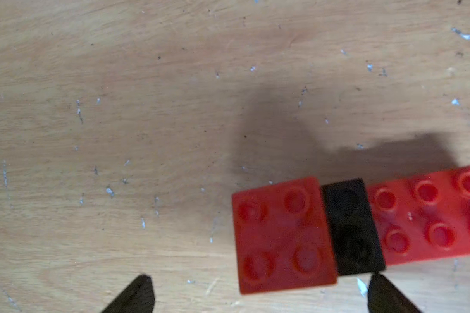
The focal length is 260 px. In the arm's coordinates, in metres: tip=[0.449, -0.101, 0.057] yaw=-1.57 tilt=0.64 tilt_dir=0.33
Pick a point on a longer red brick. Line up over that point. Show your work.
Longer red brick: pixel (440, 215)
Where the gripper would land: (254, 287)
Error right in the picture ≈ 0.072 m
Error up in the picture ≈ 0.022 m
Picture right, in the arm's axes = (cos(yaw), sin(yaw)) = (cos(-1.57), sin(-1.57)) = (0.001, -1.000)
Picture up, in the arm's axes = (-sin(yaw), cos(yaw)) = (1.000, 0.001)
Move = error right × picture right + error up × picture up = 0.072 × (0.001, -1.000) + 0.022 × (1.000, 0.001) = (0.022, -0.072) m
Goal = tip + move = (0.449, -0.101) + (0.022, -0.072) = (0.471, -0.173) m
Length of the move = √(0.022² + (-0.072)²) = 0.075 m
Lined up to begin with (within 0.02 m)? 0.075 ≥ 0.02, so no
